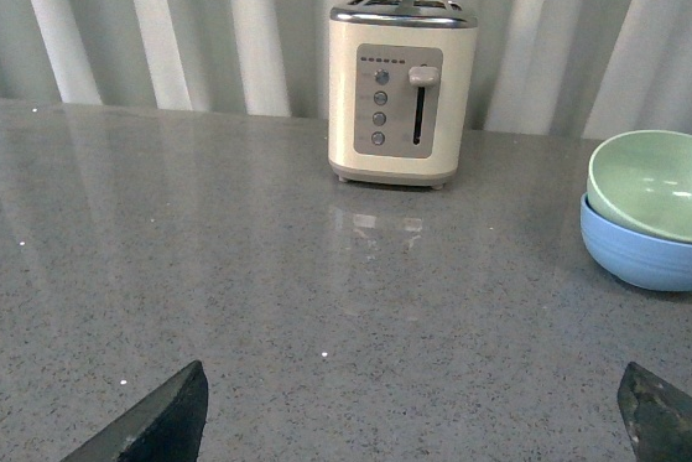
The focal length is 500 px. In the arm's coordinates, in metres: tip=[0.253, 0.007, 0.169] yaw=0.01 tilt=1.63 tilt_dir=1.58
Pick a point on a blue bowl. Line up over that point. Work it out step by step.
Blue bowl: at (648, 261)
Going straight down, the gripper lands: below the image
Offset right in the image ≈ 0.204 m
Offset up in the image ≈ 0.244 m
Image right, in the arm's axes = (cos(yaw), sin(yaw)) = (cos(0.01), sin(0.01)) = (1.000, 0.010)
Image up, in the arm's axes = (-sin(yaw), cos(yaw)) = (-0.010, 1.000)
Move = offset right × image right + offset up × image up = 0.204 × (1.000, 0.010) + 0.244 × (-0.010, 1.000) = (0.202, 0.246) m
Goal = tip + move = (0.253, 0.007) + (0.202, 0.246) = (0.455, 0.253) m
Distance to move = √(0.202² + 0.246²) = 0.318 m
Already lined up (within 0.02 m)? 0.318 ≥ 0.02, so no
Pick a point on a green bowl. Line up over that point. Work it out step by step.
Green bowl: at (653, 178)
Going straight down, the gripper lands: below the image
Offset right in the image ≈ 0.256 m
Offset up in the image ≈ 0.350 m
Image right, in the arm's axes = (cos(yaw), sin(yaw)) = (cos(0.01), sin(0.01)) = (1.000, 0.010)
Image up, in the arm's axes = (-sin(yaw), cos(yaw)) = (-0.010, 1.000)
Move = offset right × image right + offset up × image up = 0.256 × (1.000, 0.010) + 0.350 × (-0.010, 1.000) = (0.253, 0.353) m
Goal = tip + move = (0.253, 0.007) + (0.253, 0.353) = (0.506, 0.360) m
Distance to move = √(0.253² + 0.353²) = 0.434 m
Already lined up (within 0.02 m)? 0.434 ≥ 0.02, so no
